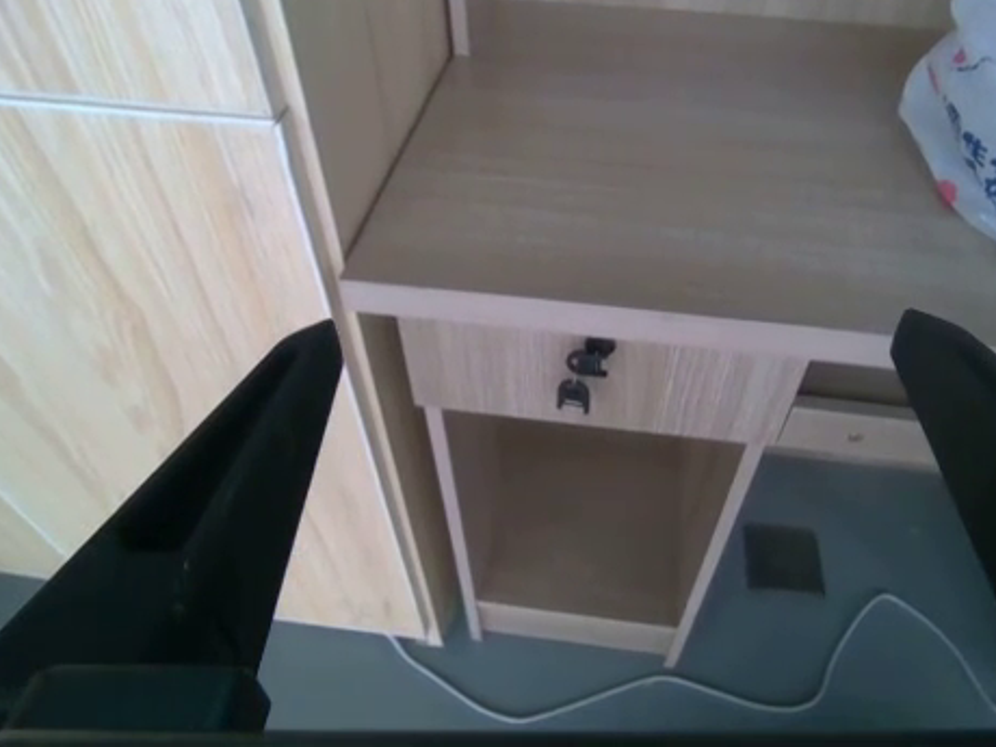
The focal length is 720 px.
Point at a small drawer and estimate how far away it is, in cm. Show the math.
Position in the image: (680, 390)
Opposite edges: (408, 360), (788, 403)
Apparent span = √((788 - 408)² + (403 - 360)²) = 382 px
True span ≈ 26.4 cm
Distance from the camera = focal length × true span / apparent span = 720 × 26.4 / 382 = 49.8 cm
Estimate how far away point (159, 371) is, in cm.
53.0
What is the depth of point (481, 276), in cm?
44.1
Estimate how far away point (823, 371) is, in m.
0.480
